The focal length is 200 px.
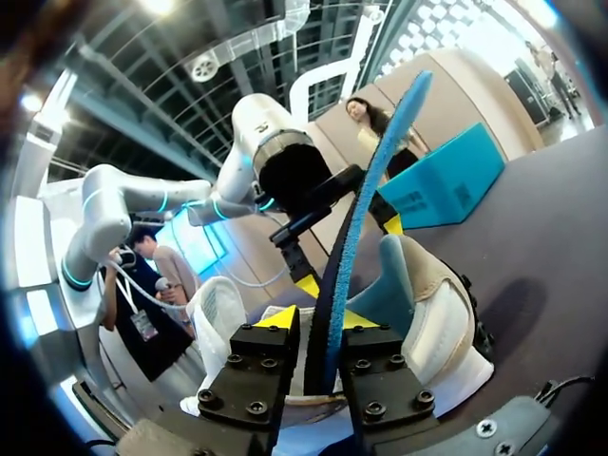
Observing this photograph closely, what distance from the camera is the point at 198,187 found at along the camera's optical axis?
0.566 metres

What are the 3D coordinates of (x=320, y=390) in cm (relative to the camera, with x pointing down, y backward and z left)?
(7.1, -7.0, -0.2)

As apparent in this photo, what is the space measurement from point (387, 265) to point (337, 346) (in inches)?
2.36

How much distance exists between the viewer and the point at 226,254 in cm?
184.6

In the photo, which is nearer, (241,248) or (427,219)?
(427,219)

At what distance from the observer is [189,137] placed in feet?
13.222

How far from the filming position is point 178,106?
117.89 inches

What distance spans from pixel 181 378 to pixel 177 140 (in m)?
5.336

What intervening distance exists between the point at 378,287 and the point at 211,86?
16.783ft

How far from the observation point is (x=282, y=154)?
167mm

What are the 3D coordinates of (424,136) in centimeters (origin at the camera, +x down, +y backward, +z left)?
(-97.2, -161.6, -106.7)

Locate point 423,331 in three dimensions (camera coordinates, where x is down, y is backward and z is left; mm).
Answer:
(48, -80, -52)

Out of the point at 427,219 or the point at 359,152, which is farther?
the point at 359,152

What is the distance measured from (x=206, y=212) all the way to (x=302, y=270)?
1.666ft

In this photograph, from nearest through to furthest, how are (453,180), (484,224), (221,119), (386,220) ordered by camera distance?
(386,220) < (484,224) < (453,180) < (221,119)

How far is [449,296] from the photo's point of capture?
8.5 cm

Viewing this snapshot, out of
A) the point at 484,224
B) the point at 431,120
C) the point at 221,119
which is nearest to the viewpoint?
the point at 484,224

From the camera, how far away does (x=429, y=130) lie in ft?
5.172

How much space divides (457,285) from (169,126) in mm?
5434

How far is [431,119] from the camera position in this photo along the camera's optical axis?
153.1 centimetres

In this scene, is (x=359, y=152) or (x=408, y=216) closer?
(x=408, y=216)

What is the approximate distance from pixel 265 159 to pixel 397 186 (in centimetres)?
37.5

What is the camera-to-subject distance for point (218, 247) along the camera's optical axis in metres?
1.784
